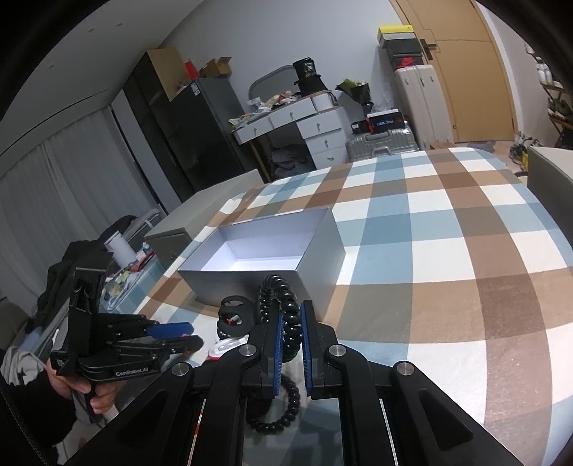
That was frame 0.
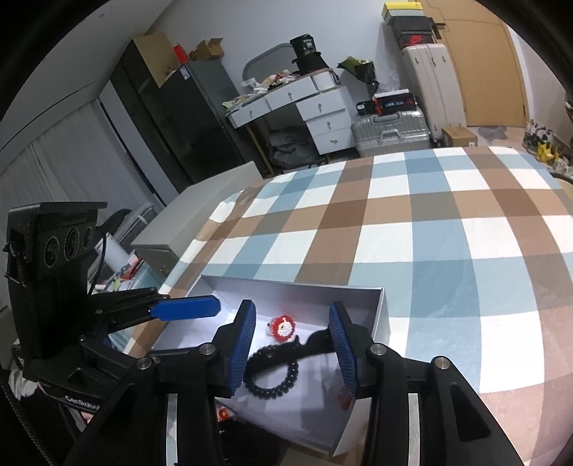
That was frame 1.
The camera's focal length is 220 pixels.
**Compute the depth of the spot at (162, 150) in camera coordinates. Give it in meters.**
Roughly 2.13 m from the viewpoint.

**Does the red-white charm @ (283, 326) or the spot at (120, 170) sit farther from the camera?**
It would be the spot at (120, 170).

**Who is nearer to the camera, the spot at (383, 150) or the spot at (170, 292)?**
The spot at (170, 292) is nearer the lens.

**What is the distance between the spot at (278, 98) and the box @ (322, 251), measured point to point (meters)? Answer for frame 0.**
My estimate is 1.88 m.

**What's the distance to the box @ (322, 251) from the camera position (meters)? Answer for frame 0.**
Maybe 0.20 m.

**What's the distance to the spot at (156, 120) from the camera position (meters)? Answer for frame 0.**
Looks like 1.95 m.

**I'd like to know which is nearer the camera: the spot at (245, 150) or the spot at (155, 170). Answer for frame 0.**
the spot at (245, 150)

